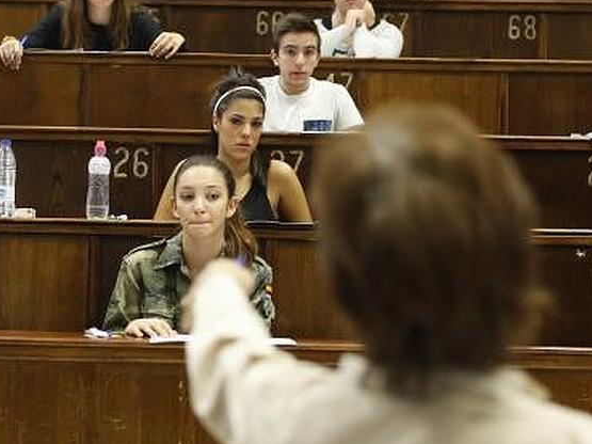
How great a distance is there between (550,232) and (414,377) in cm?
250

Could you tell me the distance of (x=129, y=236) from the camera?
3427mm

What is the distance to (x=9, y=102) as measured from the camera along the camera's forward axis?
14.9 ft

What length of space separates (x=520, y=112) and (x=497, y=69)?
133 mm

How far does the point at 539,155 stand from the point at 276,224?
0.91m

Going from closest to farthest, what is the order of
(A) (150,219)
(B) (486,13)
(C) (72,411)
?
1. (C) (72,411)
2. (A) (150,219)
3. (B) (486,13)

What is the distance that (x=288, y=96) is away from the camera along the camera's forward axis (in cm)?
433

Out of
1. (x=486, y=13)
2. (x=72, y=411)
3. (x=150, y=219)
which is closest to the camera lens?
(x=72, y=411)

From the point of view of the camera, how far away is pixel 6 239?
3.40 m

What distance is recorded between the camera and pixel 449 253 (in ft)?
3.25

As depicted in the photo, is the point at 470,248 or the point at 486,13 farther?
the point at 486,13

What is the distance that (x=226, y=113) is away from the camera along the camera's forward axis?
378cm

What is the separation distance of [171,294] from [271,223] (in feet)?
1.03

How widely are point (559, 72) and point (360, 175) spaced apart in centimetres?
360

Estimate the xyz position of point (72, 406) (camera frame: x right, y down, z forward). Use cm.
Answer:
(-40, 33, 293)

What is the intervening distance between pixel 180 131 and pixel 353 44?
3.17 ft

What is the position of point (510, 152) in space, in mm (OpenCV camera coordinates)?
(522, -170, 4072)

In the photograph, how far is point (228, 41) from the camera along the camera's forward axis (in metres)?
5.10

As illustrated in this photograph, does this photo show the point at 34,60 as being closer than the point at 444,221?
No

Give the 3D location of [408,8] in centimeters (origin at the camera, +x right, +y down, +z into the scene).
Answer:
(35, -66, 516)

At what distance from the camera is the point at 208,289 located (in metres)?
1.23

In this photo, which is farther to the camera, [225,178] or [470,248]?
[225,178]

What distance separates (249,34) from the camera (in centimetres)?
510
